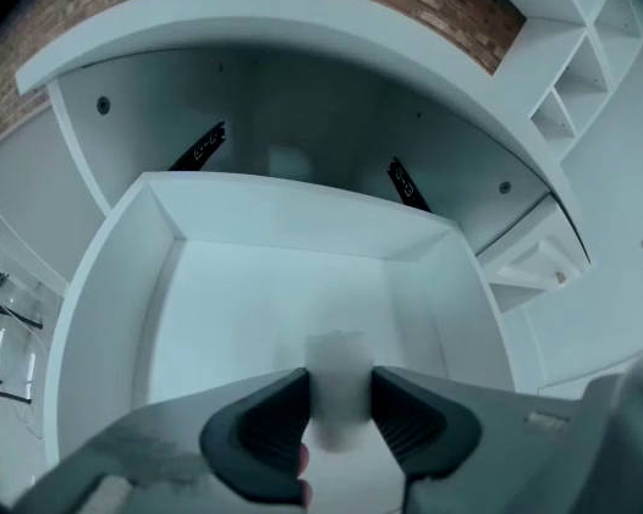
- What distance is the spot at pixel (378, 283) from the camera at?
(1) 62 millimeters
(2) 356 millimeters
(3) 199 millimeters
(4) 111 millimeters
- (3) 199 millimeters
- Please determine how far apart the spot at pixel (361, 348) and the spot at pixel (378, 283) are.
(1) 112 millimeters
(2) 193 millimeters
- (1) 112 millimeters
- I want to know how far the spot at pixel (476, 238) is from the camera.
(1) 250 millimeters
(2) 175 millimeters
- (2) 175 millimeters
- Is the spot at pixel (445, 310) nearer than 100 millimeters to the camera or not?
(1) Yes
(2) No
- (2) No
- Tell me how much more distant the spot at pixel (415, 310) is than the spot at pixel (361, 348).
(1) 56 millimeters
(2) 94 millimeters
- (2) 94 millimeters
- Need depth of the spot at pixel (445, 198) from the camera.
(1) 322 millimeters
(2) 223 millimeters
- (2) 223 millimeters
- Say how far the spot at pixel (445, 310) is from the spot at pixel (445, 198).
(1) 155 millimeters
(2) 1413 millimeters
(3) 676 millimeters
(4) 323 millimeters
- (1) 155 millimeters
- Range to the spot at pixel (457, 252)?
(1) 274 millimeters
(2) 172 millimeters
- (2) 172 millimeters
